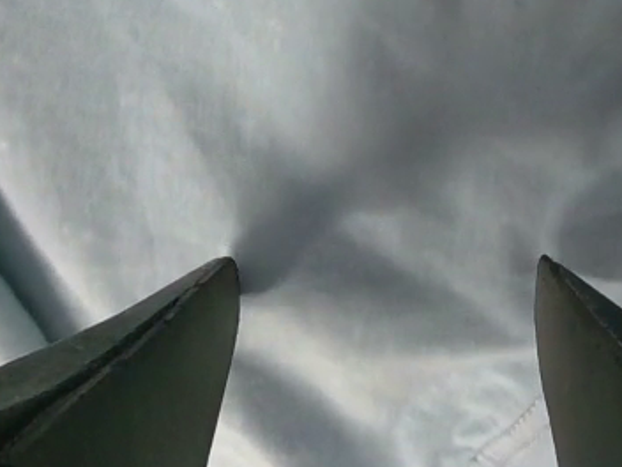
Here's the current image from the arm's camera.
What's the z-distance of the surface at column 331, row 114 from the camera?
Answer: Approx. 144 millimeters
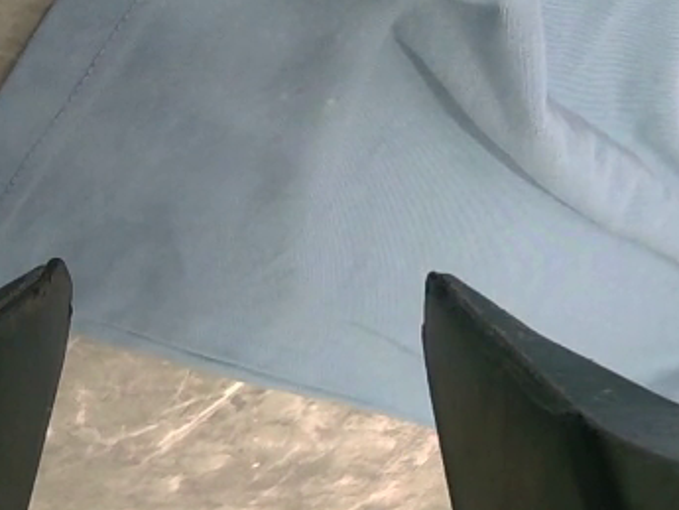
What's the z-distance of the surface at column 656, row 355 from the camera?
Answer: Approx. 445 millimeters
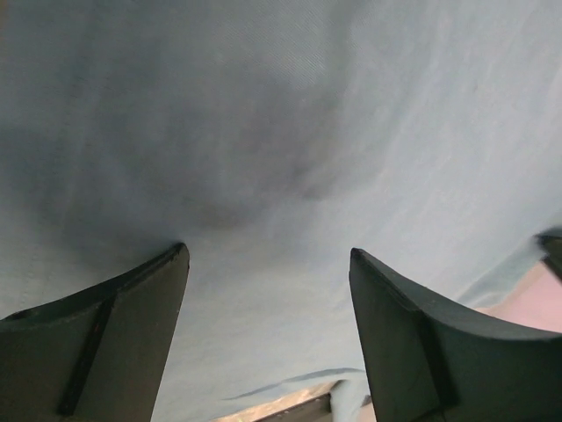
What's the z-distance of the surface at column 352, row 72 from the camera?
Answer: Approx. 136 millimeters
